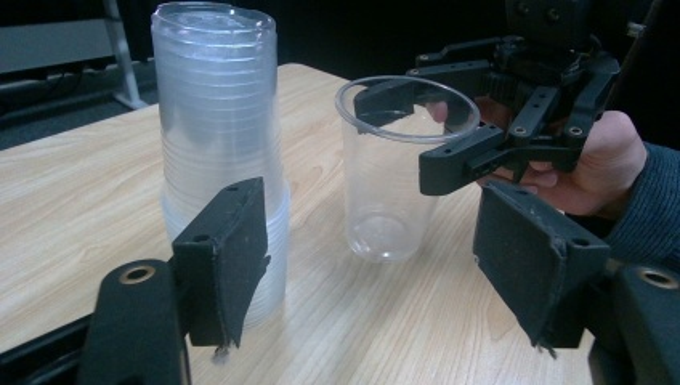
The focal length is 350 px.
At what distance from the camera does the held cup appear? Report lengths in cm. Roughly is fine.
Approximately 17 centimetres.
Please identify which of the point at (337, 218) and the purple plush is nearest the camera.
No purple plush in this image.
